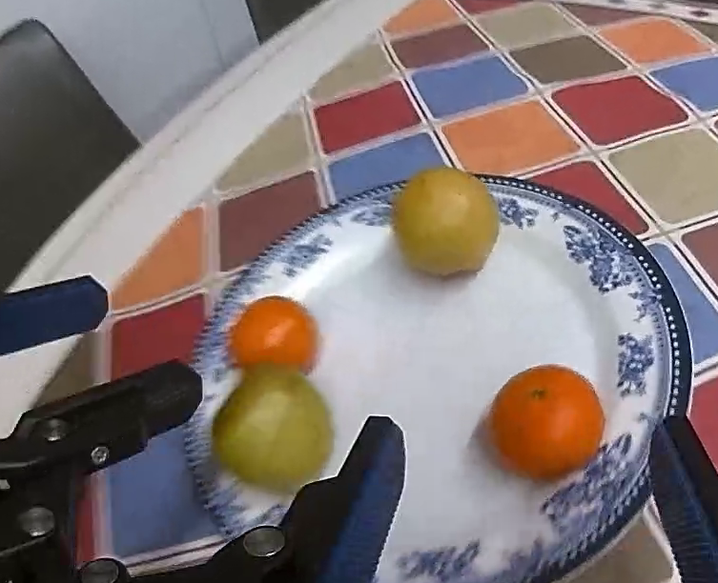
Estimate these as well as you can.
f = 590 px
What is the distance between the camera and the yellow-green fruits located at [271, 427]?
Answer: Approx. 7.8 inches.
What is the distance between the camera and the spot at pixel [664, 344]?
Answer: Approx. 8.0 inches.
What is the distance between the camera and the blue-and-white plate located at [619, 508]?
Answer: Approx. 6.7 inches.
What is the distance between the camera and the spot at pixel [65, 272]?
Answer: Approx. 15.0 inches.
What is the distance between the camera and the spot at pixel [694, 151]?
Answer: Approx. 11.1 inches.
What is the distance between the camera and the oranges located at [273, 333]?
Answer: Approx. 9.3 inches.
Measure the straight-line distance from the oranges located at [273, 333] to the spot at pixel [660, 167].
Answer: Approx. 8.6 inches.
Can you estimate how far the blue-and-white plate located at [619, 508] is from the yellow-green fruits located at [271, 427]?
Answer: Approx. 4.7 inches.
